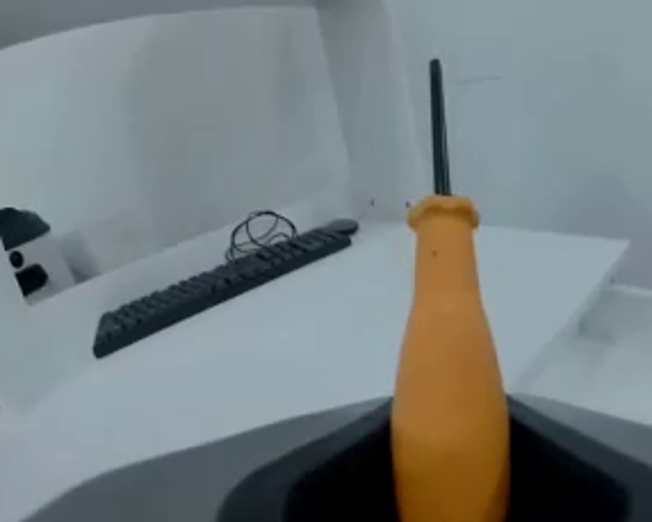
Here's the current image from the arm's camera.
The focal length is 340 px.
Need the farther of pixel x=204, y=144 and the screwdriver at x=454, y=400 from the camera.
Pixel x=204, y=144
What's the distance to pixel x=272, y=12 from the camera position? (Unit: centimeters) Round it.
76 cm
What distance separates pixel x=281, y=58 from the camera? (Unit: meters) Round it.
0.81 m
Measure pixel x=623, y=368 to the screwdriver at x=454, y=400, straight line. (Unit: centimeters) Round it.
39 cm
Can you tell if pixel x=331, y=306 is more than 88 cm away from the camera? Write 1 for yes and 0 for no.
0
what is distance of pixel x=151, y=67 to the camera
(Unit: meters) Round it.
0.86 m
